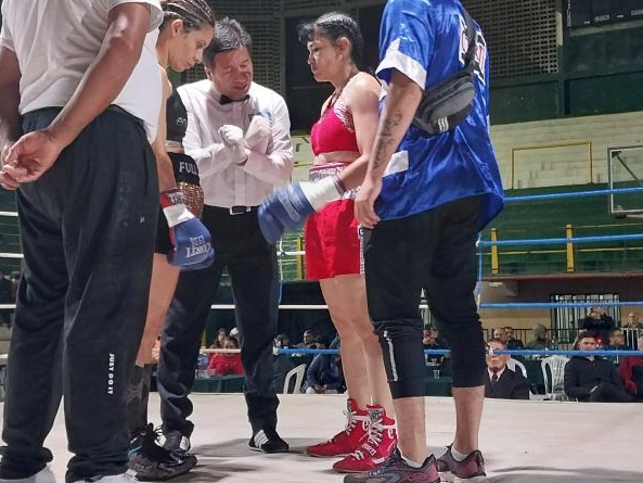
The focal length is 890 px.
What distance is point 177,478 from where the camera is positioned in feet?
7.98

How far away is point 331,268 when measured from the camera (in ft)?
9.29

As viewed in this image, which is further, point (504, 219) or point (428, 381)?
point (504, 219)

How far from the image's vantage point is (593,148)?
1433cm

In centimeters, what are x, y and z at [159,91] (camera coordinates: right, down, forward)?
(-34, -32, 192)

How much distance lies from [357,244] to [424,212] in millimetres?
576

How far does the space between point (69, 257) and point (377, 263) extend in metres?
0.81

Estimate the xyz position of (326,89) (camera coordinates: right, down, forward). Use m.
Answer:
(0.10, -2.68, 15.66)

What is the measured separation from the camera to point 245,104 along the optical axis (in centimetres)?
301

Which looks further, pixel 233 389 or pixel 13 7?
pixel 233 389

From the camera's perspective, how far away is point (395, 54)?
2.13 meters

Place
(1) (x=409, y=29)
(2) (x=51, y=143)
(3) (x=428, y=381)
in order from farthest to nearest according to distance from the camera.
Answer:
(3) (x=428, y=381), (1) (x=409, y=29), (2) (x=51, y=143)

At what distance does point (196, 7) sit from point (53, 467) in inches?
54.2

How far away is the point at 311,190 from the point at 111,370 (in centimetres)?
80

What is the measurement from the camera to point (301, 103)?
15830mm

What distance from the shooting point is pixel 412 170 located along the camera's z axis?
227cm

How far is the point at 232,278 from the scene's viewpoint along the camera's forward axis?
3.05m

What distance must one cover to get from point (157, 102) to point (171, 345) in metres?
1.16

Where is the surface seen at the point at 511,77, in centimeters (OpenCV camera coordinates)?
(326, -281, 1502)

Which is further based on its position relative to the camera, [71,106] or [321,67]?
[321,67]

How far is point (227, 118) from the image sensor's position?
2995mm

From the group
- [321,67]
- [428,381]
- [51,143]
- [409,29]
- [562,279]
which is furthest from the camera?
[562,279]

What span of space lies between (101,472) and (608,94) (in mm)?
13907
